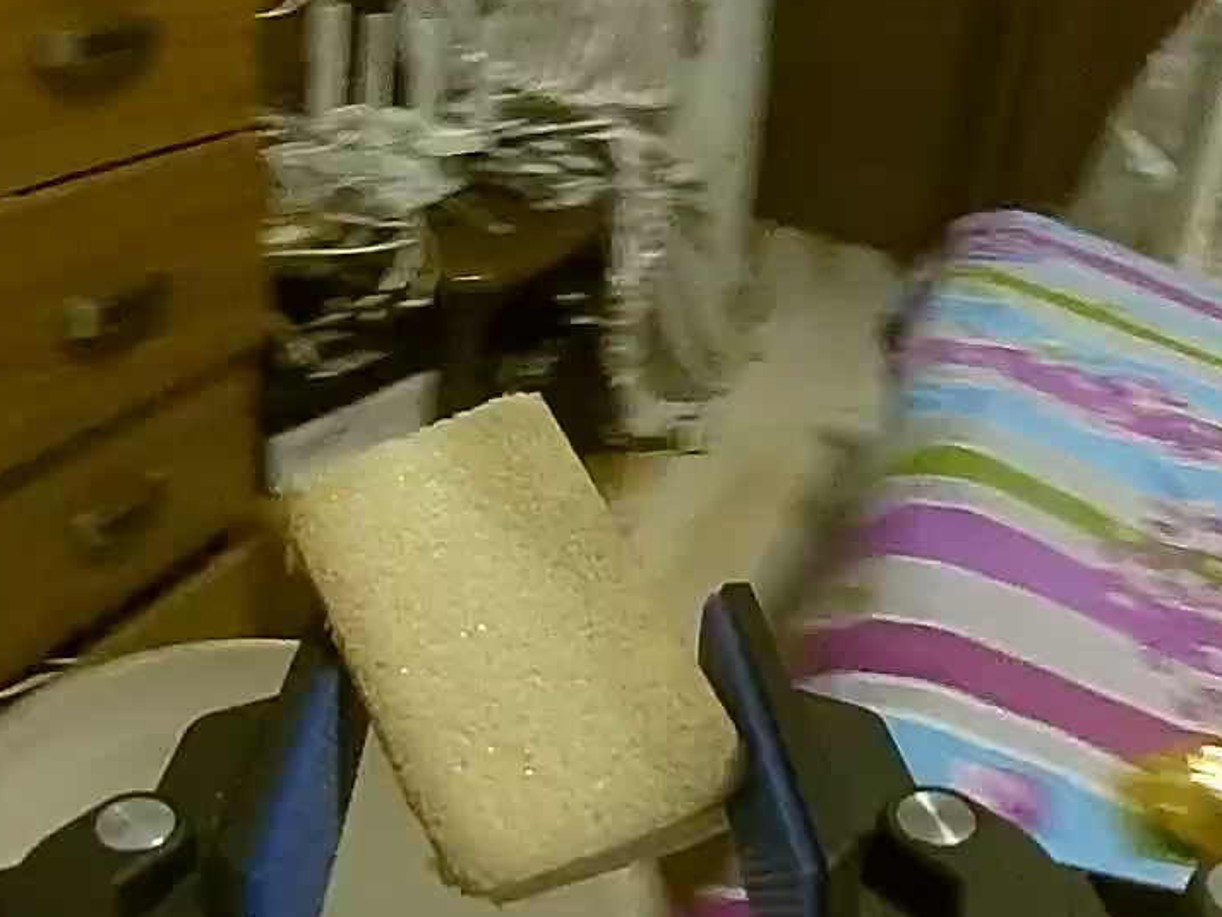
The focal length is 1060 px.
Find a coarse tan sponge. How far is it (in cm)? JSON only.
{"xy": [552, 736], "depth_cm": 9.3}
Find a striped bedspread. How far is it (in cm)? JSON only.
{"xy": [1144, 520], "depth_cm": 61.6}
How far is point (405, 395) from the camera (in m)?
1.118
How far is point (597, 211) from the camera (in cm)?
130.3
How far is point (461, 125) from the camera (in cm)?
129.2
